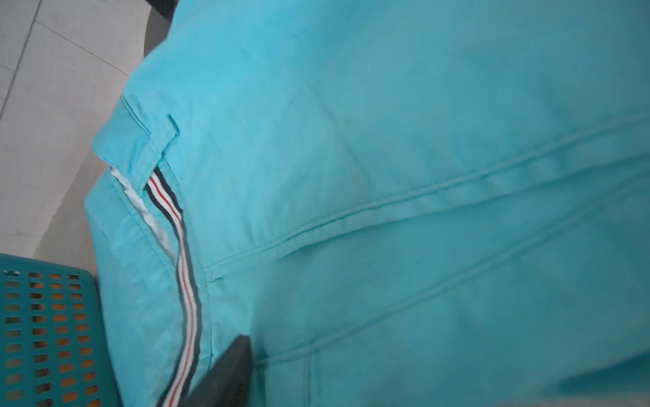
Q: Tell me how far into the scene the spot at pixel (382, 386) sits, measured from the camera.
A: around 7.0 cm
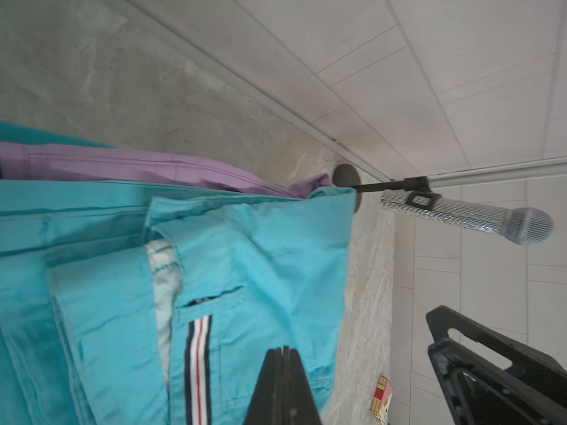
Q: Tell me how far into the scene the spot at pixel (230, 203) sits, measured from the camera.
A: around 17.7 cm
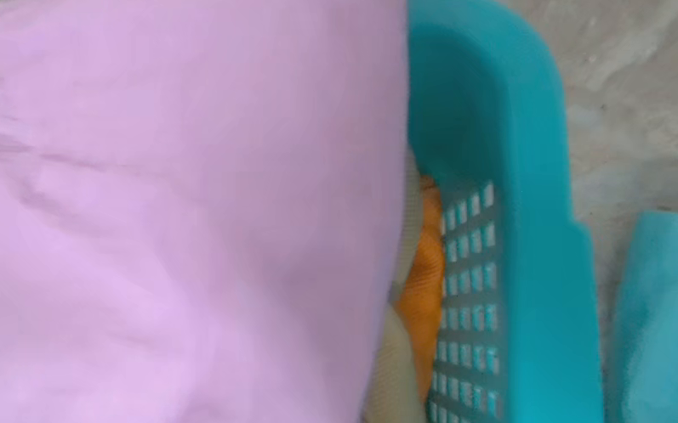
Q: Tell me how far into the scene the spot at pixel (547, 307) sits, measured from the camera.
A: around 15.2 cm
